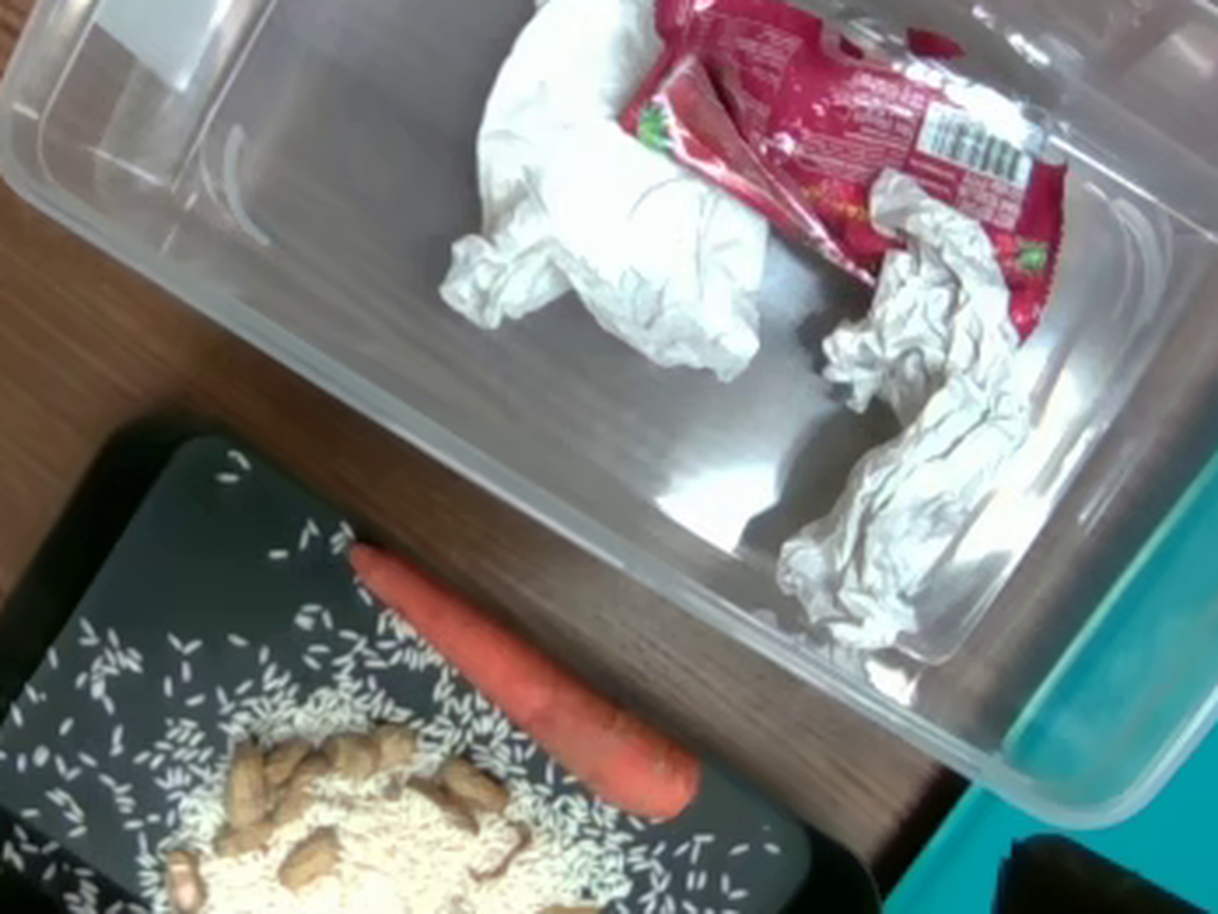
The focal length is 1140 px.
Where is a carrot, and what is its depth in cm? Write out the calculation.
Pixel: (617, 754)
Endpoints: (372, 591), (688, 804)
Size in the image = √((688 - 372)² + (804 - 591)²) = 381 px
Real size ≈ 11.6 cm
Distance from the camera = focal length · real size / size in the image = 1140 · 11.6 / 381 = 34.7 cm
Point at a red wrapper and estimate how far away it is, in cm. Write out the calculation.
Pixel: (782, 106)
Endpoints: (652, 73), (1063, 213)
Size in the image = √((1063 - 652)² + (213 - 73)²) = 434 px
Real size ≈ 12.3 cm
Distance from the camera = focal length · real size / size in the image = 1140 · 12.3 / 434 = 32.3 cm
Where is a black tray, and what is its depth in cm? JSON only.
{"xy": [190, 555], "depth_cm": 37.3}
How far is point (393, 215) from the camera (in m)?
0.361
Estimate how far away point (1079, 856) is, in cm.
8.7
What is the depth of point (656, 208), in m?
0.325
